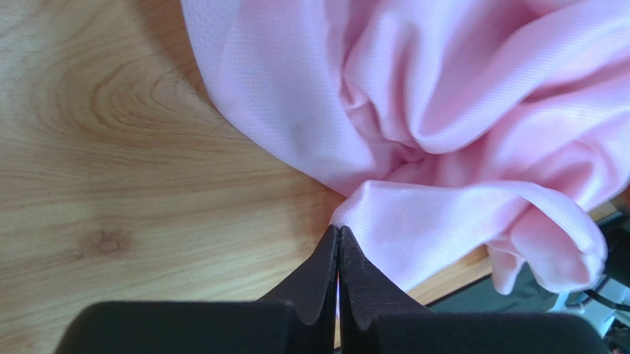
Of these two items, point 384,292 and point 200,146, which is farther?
point 200,146

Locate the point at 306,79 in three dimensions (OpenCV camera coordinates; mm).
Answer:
(-3, -33, 128)

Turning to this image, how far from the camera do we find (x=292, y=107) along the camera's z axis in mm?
133

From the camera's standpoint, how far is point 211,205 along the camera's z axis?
0.479ft

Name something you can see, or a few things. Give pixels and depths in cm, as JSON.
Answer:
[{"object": "pink cloth", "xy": [451, 105], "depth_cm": 14.2}]

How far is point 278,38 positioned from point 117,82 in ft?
0.16

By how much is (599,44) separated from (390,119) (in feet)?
0.29

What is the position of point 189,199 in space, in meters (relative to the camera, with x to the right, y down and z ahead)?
(-0.046, 0.008, 0.140)

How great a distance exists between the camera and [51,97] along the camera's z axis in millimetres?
107

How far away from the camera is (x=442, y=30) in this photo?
0.408ft

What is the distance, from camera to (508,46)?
14.1 cm

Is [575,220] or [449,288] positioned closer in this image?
[575,220]

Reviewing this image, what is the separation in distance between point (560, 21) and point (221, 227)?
0.505 ft

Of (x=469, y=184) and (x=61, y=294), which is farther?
(x=469, y=184)

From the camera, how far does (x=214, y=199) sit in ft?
0.48

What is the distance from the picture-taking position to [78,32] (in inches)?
4.09

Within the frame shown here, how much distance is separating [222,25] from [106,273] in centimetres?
9.6

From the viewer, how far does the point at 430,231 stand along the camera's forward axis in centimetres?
16.8
